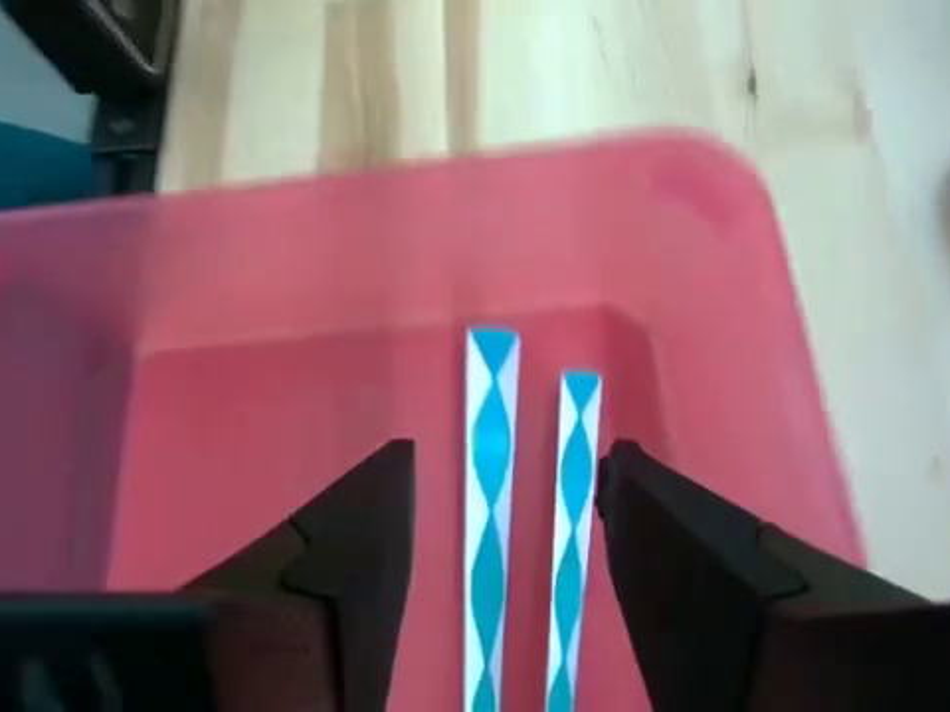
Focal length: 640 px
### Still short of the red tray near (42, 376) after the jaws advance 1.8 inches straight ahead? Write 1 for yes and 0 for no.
1

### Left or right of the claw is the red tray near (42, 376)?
left

